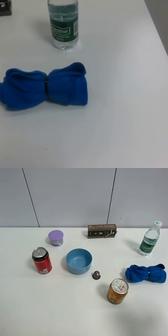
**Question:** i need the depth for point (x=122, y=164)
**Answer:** Around 36.8 cm.

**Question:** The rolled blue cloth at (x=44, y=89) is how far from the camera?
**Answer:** Around 39.8 cm.

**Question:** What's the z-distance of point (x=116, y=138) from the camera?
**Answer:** Around 39.4 cm.

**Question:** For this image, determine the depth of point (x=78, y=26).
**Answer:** Around 57.1 cm.

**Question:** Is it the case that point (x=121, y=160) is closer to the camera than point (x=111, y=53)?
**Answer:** Yep.

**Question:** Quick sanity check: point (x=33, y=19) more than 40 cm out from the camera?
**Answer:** Yep.

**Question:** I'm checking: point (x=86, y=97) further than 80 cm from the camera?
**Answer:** Nope.

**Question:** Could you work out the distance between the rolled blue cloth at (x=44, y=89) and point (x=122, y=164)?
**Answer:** Around 18.1 cm.

